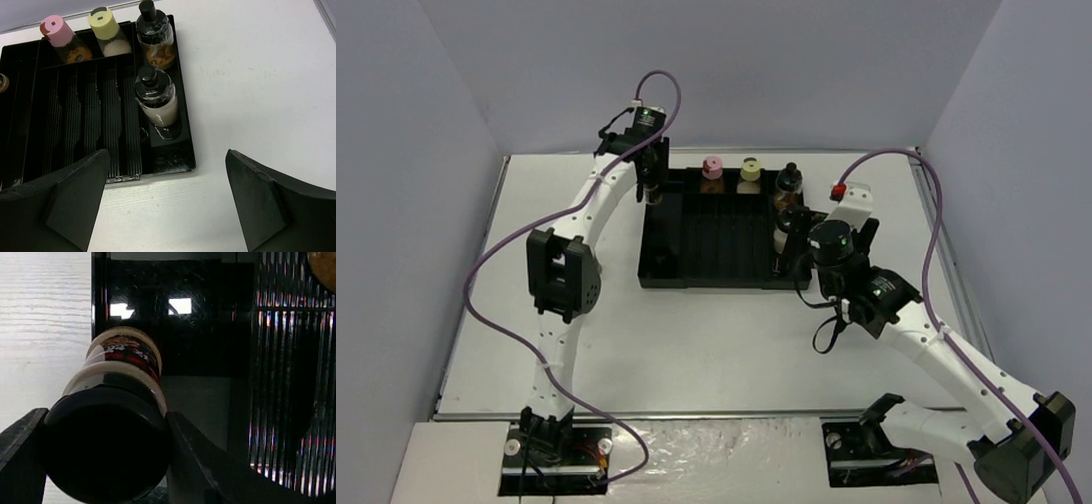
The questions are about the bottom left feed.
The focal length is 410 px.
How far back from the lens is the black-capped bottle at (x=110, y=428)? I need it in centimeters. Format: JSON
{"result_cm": 11.8}
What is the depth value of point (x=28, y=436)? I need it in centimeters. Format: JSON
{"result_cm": 11.2}
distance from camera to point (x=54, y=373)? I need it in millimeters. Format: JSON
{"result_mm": 276}
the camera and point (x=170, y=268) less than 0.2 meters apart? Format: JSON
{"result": false}
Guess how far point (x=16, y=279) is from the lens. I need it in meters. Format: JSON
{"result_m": 0.264}
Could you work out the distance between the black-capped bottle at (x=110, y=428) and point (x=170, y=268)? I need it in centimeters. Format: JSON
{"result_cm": 17.0}
